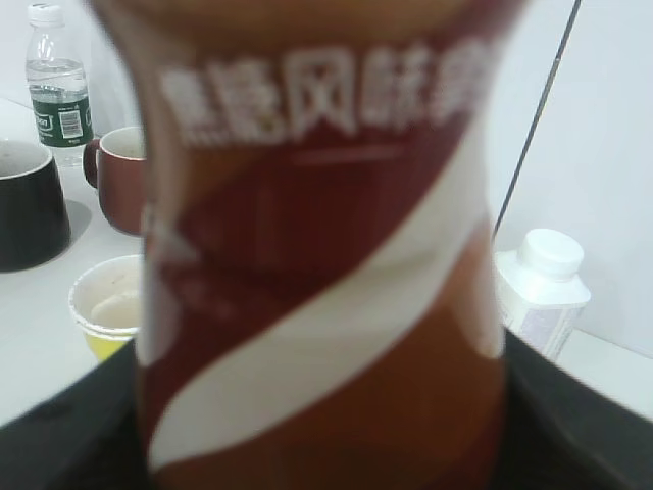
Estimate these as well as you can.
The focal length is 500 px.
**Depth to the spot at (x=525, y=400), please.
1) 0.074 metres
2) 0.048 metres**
1

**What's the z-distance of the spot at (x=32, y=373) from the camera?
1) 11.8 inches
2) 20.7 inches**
1

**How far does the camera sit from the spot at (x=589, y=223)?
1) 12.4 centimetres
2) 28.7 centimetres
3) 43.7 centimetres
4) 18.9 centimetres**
3

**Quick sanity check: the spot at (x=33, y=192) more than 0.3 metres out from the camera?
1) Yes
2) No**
1

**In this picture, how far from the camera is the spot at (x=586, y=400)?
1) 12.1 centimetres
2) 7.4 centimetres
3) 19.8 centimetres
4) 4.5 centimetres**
2

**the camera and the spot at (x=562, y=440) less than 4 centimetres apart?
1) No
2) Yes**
1

